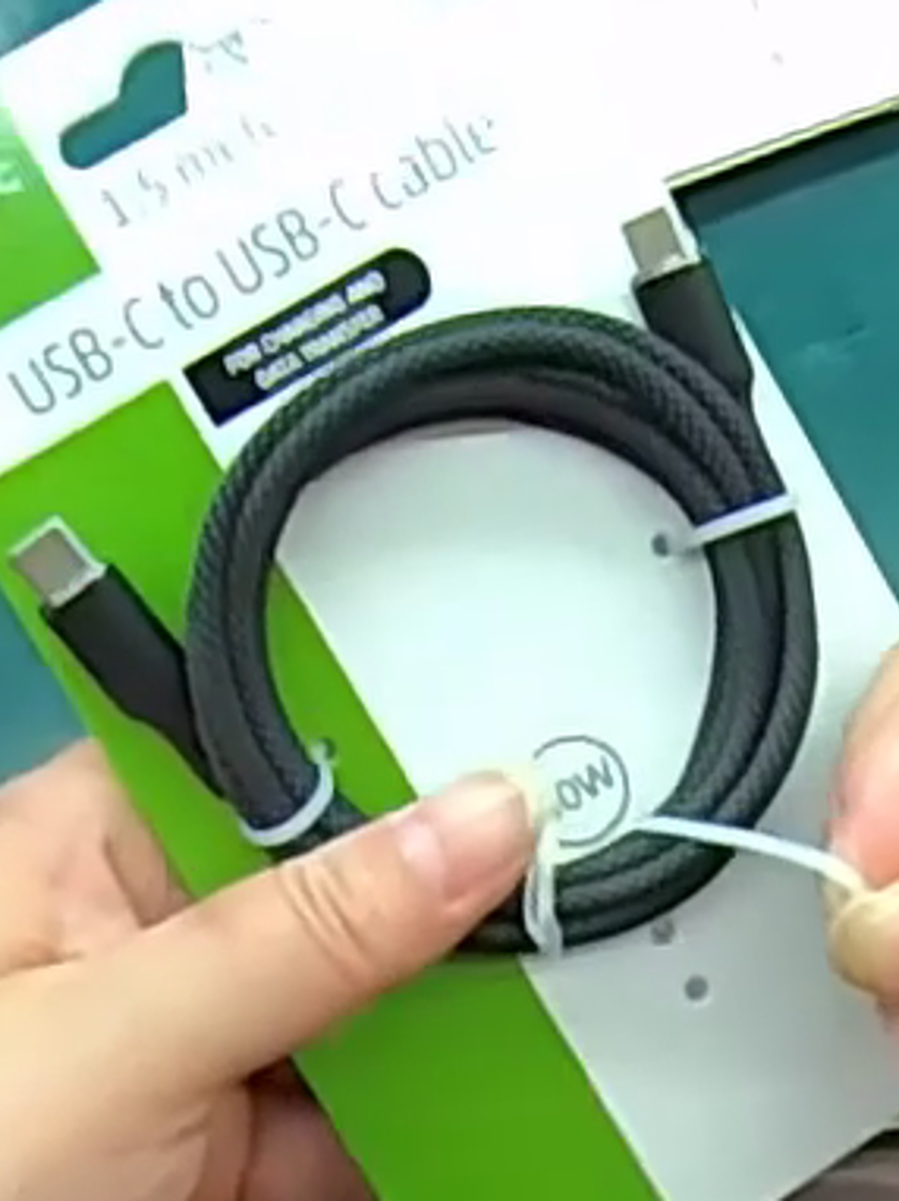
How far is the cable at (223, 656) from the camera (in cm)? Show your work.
Edge pixels: (55, 637), (731, 315)
Physical size ≈ 9.5 cm
Size in the image = sqrt((731 - 55)^2 + (637 - 315)^2) = 749 px
Focal length ≈ 1920 px
Distance = focal length * physical size / size in the image = 1920 * 9.5 / 749 = 24.4 cm
